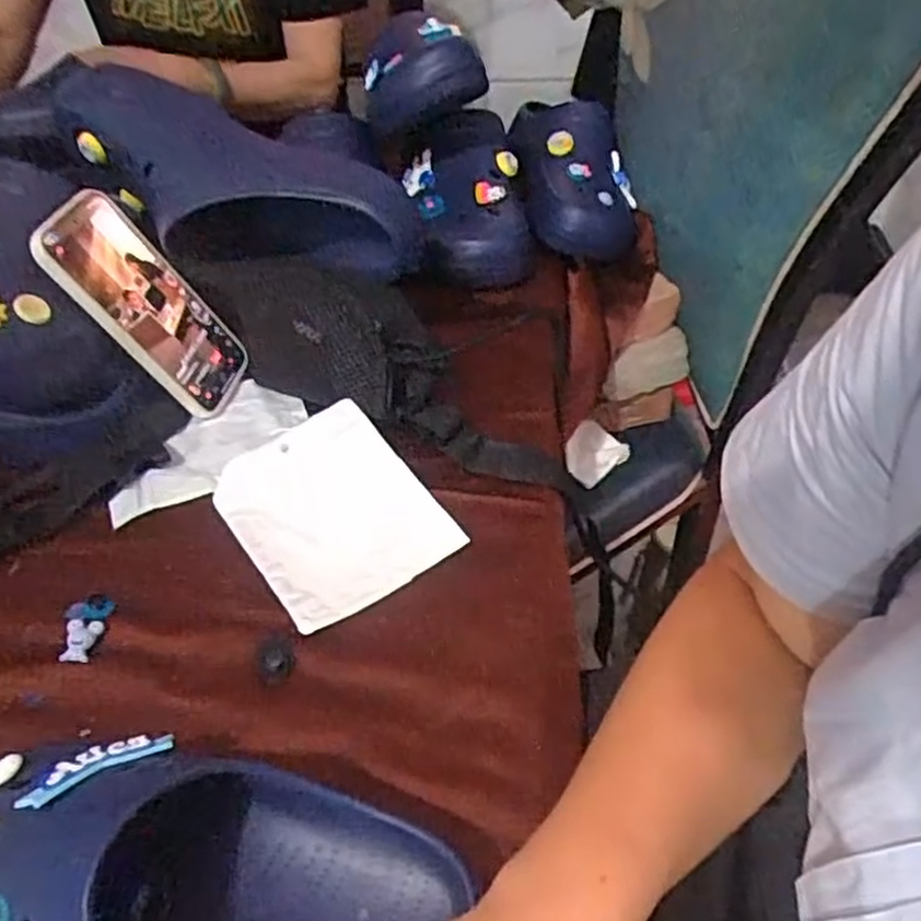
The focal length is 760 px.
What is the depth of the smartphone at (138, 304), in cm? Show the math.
Edge pixels: (51, 214), (234, 396)
Physical span across the line of sight ≈ 18.7 cm
Span in the image = √((234 - 51)² + (396 - 214)²) = 258 px
Distance = focal length · physical span / span in the image = 760 · 18.7 / 258 = 55.1 cm
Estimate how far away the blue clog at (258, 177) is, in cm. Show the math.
Edge pixels: (57, 113), (417, 266)
Physical span across the line of sight ≈ 29.7 cm
Span in the image = √((417 - 57)² + (266 - 113)²) = 391 px
Distance = focal length · physical span / span in the image = 760 · 29.7 / 391 = 57.7 cm
